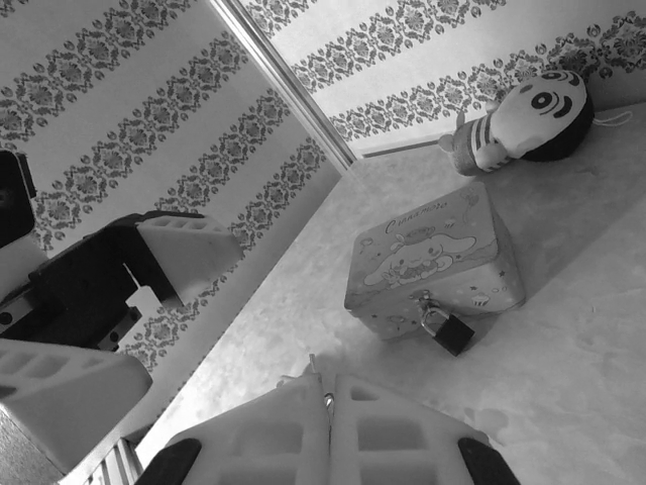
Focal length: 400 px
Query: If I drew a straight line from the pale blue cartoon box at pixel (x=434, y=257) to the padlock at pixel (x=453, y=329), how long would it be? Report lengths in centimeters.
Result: Around 7 centimetres, point to point.
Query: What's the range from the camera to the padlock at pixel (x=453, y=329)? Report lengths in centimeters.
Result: It's about 39 centimetres away.
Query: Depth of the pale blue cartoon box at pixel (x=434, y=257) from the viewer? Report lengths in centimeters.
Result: It's roughly 40 centimetres from the lens.
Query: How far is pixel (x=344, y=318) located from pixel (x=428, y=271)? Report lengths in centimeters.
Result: I'd say 19 centimetres.
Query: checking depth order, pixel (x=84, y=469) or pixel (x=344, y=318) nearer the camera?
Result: Pixel (x=344, y=318) is closer.
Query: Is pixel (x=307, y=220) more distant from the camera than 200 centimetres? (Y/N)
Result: N
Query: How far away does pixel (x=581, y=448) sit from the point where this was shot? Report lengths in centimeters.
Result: Looks like 28 centimetres.
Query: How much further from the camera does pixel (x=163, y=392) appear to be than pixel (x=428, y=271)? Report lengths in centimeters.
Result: The gap is 36 centimetres.
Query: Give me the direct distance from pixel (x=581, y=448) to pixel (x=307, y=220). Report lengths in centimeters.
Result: roughly 70 centimetres
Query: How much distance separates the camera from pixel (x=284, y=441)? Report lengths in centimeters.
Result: Maybe 7 centimetres.
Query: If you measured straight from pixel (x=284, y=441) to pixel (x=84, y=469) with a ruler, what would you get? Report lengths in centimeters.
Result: approx 83 centimetres
